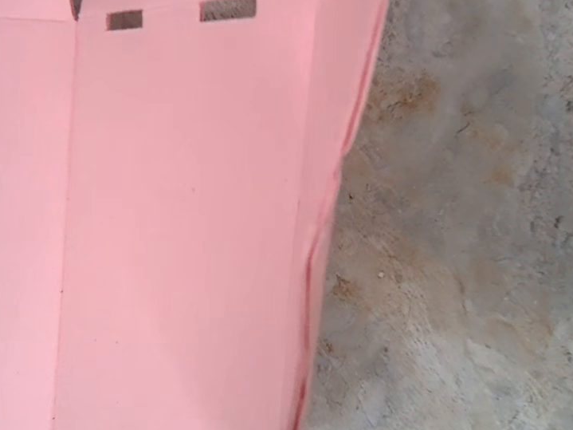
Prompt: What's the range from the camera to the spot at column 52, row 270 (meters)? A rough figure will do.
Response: around 0.17 m

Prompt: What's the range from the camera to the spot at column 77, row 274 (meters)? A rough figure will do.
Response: around 0.16 m

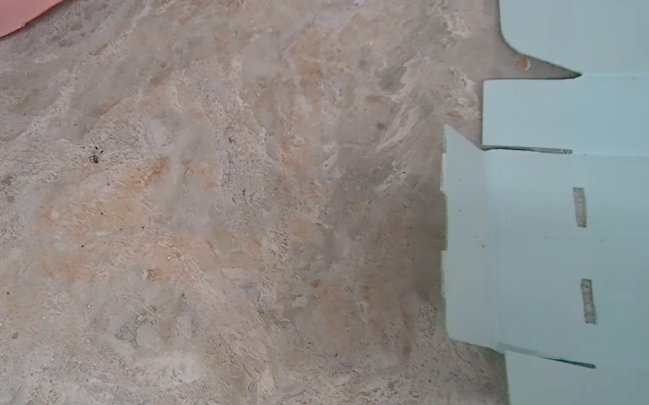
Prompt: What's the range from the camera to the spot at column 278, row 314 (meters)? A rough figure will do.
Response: around 0.24 m

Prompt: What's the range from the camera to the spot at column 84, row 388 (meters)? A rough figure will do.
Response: around 0.23 m

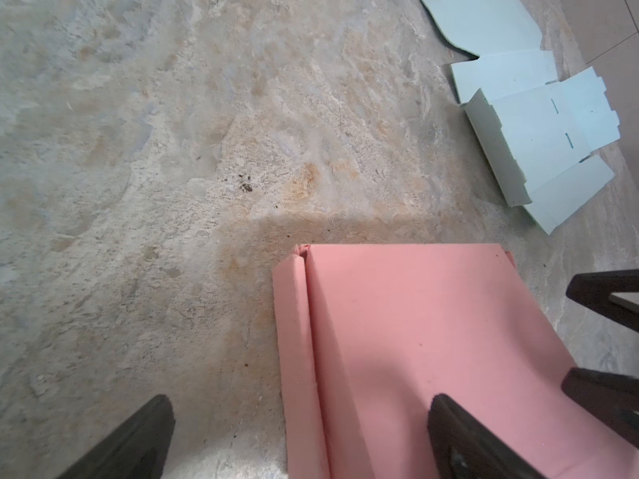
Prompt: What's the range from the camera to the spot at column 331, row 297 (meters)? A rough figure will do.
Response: around 0.11 m

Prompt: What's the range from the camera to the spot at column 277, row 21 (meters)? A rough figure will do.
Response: around 0.20 m

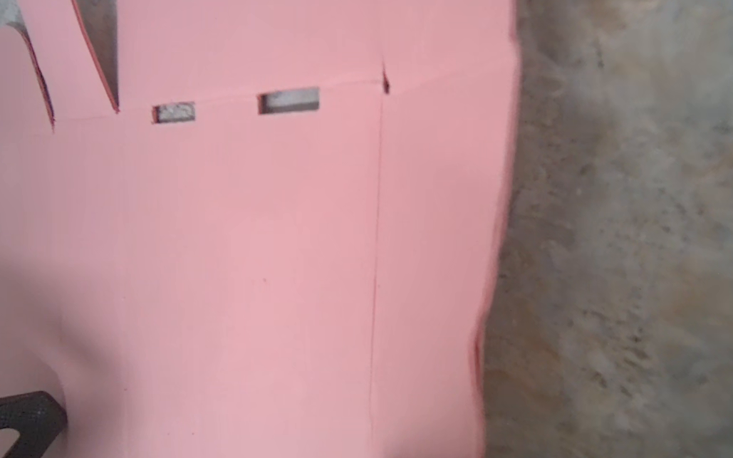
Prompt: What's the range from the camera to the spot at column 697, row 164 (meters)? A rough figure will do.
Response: around 0.07 m

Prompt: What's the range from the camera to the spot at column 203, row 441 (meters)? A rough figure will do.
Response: around 0.14 m

